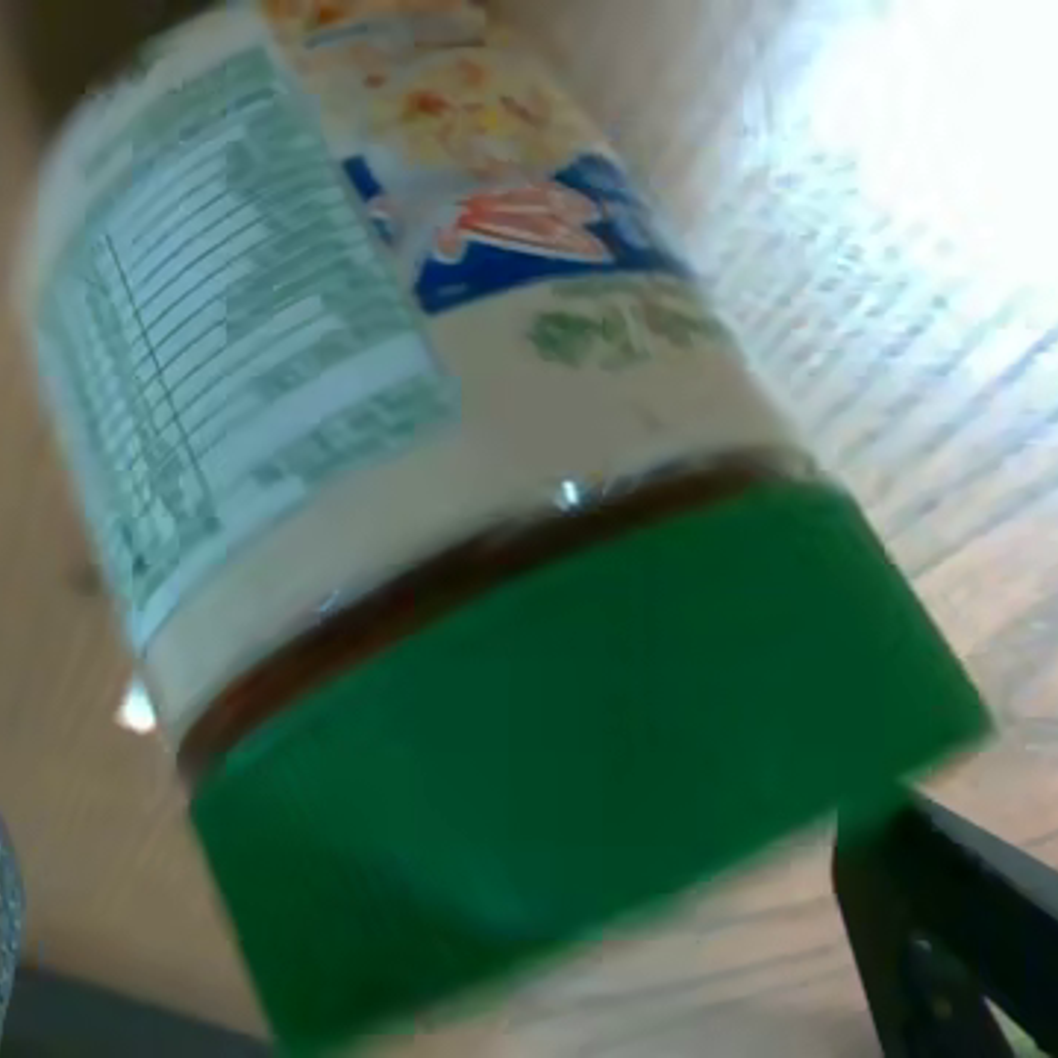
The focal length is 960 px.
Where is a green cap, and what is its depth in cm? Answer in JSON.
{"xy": [697, 686], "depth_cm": 7.0}
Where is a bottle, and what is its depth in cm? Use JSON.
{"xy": [542, 650], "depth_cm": 7.1}
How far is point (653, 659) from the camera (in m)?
0.070
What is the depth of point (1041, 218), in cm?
12.0
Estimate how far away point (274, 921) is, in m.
0.075
